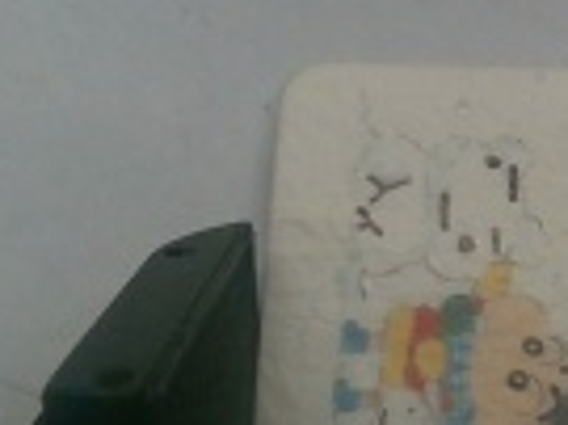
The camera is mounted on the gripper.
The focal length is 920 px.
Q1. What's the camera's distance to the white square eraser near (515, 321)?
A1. Around 8.6 centimeters.

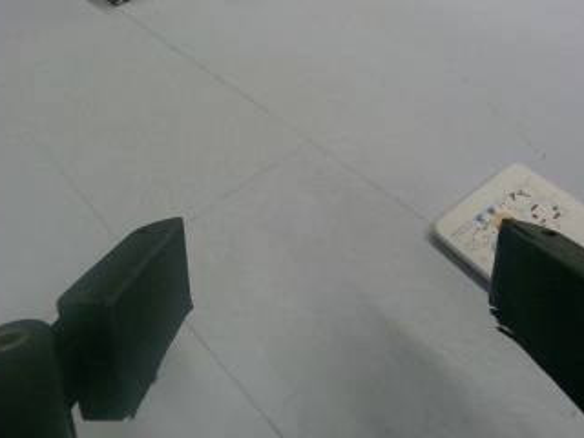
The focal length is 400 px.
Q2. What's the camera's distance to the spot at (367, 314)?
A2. Around 13.6 centimeters.

